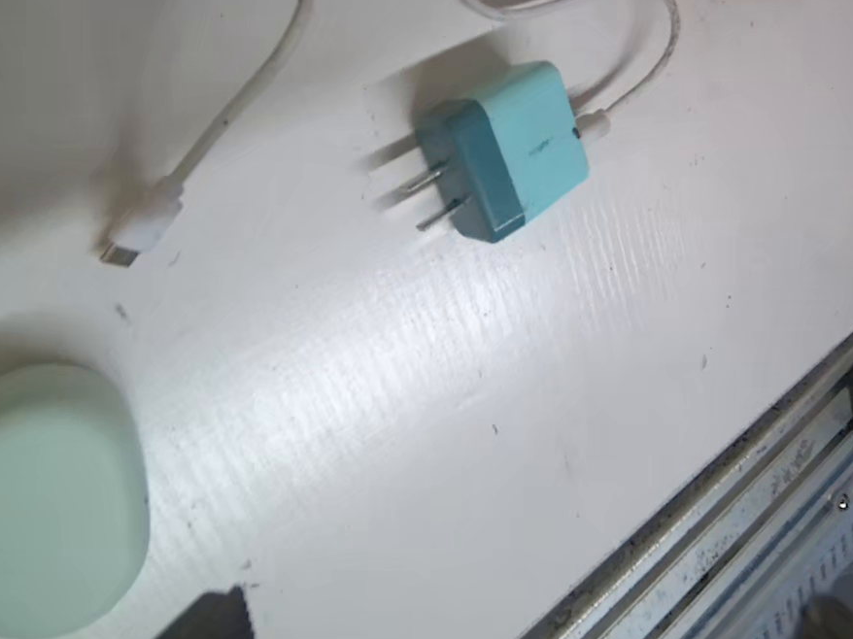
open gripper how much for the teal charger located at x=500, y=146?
Approximately 4.9 cm
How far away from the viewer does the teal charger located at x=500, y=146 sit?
Approximately 19.7 cm
